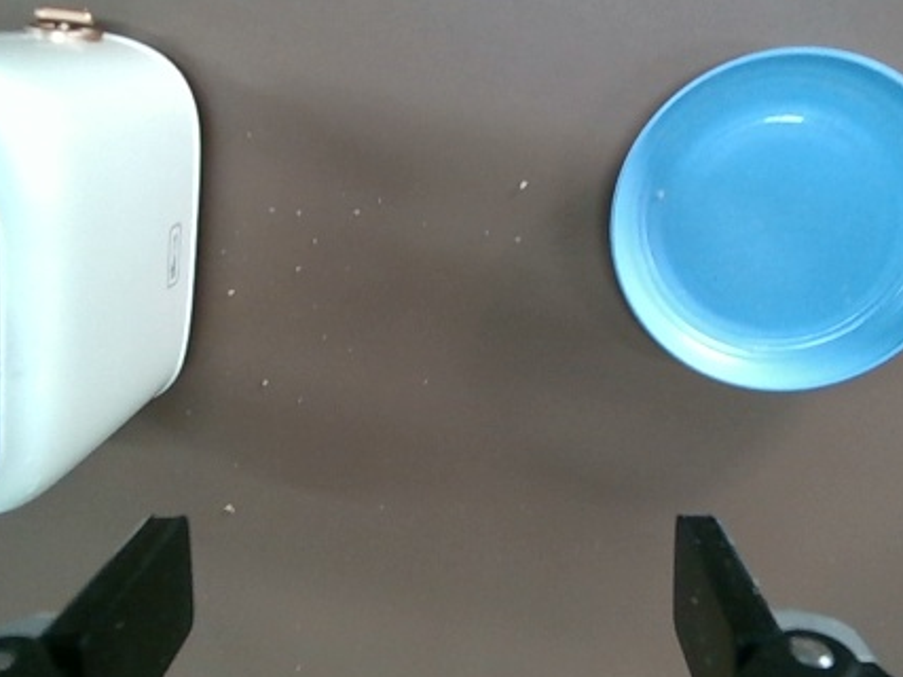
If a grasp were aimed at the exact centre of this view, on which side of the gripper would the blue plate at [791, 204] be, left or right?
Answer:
Right.
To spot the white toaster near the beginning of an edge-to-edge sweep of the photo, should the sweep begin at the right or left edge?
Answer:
Left.
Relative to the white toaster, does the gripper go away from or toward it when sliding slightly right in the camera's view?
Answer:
Away from.
